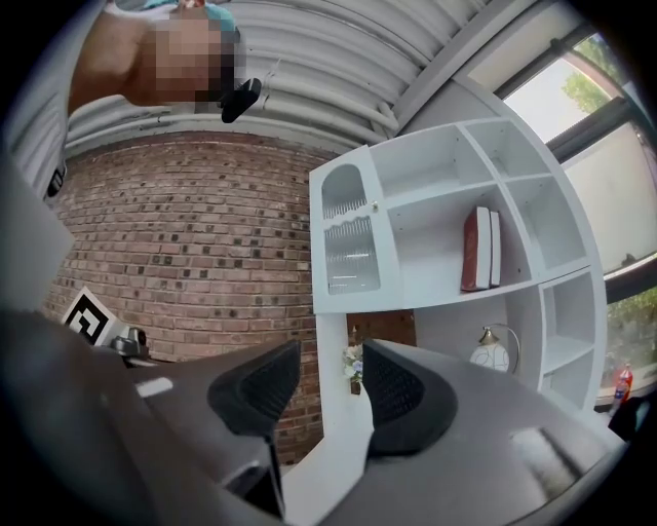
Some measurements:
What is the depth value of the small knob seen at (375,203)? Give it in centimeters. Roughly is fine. Roughly 48 cm
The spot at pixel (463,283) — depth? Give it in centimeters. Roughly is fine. Roughly 47 cm
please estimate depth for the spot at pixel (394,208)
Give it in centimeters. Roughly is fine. Roughly 47 cm
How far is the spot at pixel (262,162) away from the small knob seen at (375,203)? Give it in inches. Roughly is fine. Roughly 35 in
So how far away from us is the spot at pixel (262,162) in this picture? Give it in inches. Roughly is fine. Roughly 36 in
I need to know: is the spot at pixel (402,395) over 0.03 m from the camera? Yes
